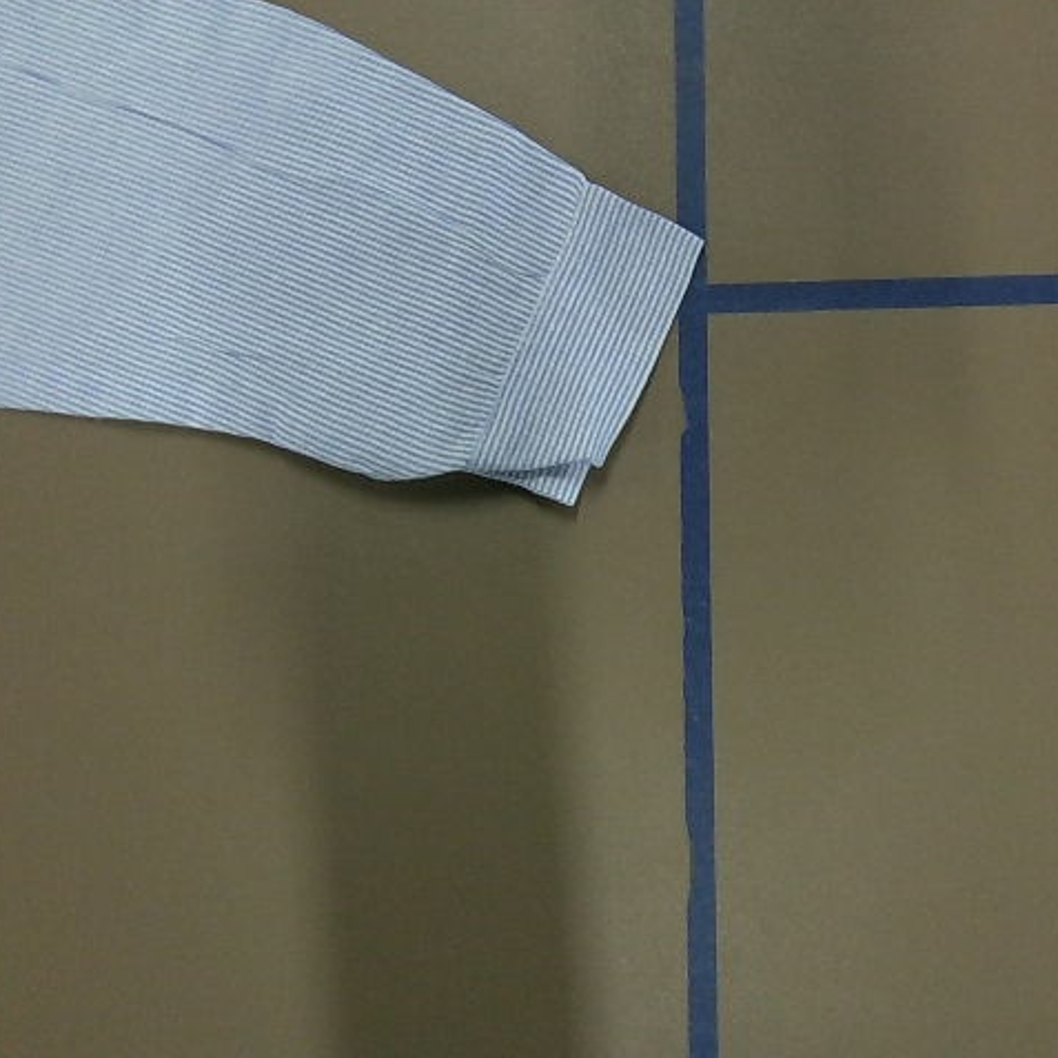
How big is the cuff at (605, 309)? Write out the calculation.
Physical size ≈ 10.1 cm
Edge pixels: (530, 489), (647, 211)
Size in the image = √((647 - 530)² + (489 - 211)²) = 302 px
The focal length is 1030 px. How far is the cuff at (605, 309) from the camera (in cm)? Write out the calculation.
Distance from the camera = focal length · physical size / size in the image = 1030 · 10.1 / 302 = 34.4 cm
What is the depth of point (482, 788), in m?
0.35
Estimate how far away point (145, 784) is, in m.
0.36
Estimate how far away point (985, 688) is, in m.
0.35
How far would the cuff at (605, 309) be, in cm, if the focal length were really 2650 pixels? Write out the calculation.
Distance from the camera = focal length · physical size / size in the image = 2650 · 10.1 / 302 = 88.6 cm
